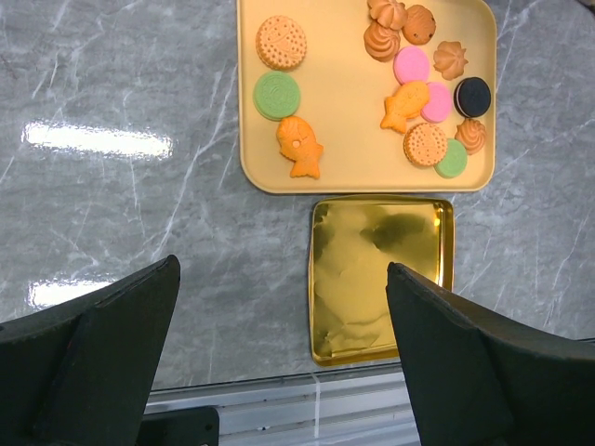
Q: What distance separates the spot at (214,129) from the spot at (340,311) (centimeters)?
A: Straight line: 22 centimeters.
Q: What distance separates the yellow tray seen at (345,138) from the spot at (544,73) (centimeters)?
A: Straight line: 31 centimeters.
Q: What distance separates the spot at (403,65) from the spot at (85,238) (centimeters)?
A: Straight line: 35 centimeters.
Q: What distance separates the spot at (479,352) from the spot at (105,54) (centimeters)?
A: Straight line: 34 centimeters.
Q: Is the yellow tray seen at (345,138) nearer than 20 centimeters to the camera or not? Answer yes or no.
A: No
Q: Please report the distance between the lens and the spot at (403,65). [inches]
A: Looks like 15 inches.
